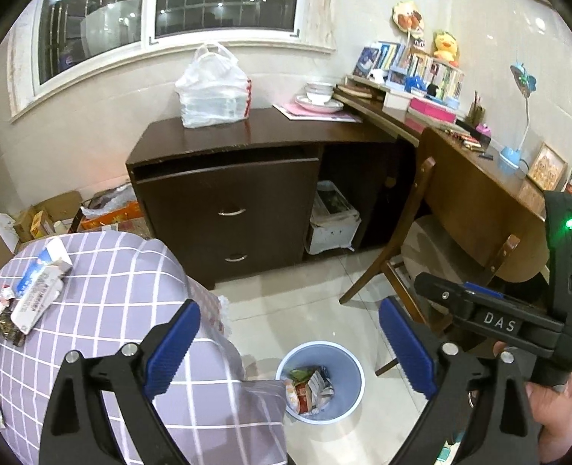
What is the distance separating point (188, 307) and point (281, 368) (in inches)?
21.41

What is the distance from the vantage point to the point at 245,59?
0.743 meters

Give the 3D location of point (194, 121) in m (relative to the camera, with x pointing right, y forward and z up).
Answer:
(-0.307, 0.674, 0.373)

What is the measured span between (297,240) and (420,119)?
2.307ft

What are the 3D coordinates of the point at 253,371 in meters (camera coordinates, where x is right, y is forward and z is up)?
(-0.124, 0.745, -0.515)

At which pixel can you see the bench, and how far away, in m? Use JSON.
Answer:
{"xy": [117, 286], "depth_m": 0.194}

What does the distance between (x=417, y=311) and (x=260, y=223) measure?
1.989 feet

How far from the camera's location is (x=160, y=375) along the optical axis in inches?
2.48

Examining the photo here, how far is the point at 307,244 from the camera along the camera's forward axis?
1064 millimetres

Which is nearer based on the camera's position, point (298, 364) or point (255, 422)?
point (255, 422)

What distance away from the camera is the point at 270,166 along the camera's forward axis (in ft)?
2.113

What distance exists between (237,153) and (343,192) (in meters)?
0.678

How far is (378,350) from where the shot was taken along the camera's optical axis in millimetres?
822

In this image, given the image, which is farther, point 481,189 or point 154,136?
point 154,136

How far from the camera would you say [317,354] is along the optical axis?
650 mm

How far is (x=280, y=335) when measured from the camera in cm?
86.0

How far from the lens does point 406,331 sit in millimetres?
77

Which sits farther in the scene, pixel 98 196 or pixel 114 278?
pixel 98 196
